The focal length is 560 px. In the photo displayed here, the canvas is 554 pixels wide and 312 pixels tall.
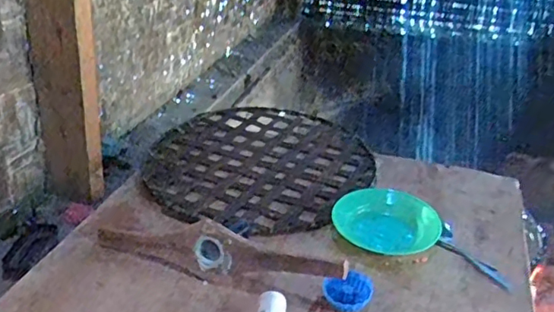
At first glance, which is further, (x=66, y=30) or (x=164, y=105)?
(x=164, y=105)

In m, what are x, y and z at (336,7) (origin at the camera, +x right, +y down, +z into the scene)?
(0.220, -0.551, 2.057)

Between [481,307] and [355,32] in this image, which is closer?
[481,307]

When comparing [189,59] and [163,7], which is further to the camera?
[189,59]

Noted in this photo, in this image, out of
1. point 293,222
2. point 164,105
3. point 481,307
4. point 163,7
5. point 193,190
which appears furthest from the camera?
point 164,105

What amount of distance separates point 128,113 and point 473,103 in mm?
1278

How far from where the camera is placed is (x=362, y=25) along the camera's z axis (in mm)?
2073

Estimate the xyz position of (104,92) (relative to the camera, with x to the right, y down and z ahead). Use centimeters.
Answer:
(-35.3, -13.1, 114.3)

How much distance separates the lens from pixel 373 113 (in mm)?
2170

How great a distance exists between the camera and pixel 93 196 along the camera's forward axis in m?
1.02

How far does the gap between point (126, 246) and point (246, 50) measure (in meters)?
1.13

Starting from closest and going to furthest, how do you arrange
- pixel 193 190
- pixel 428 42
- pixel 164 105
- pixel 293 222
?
pixel 293 222 < pixel 193 190 < pixel 164 105 < pixel 428 42

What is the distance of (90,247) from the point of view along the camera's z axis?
78.7 cm

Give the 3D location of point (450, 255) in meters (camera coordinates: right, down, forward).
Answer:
(0.250, 0.144, 0.797)

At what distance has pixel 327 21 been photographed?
6.874 feet

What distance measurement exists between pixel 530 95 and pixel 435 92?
0.50 metres

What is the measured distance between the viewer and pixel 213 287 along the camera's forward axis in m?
0.73

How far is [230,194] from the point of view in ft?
3.01

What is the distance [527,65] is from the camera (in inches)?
83.05

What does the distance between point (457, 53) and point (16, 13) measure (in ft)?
4.88

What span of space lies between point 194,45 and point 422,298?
97.6 centimetres

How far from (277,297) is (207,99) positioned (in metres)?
0.88

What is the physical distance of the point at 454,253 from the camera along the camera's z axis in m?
0.80
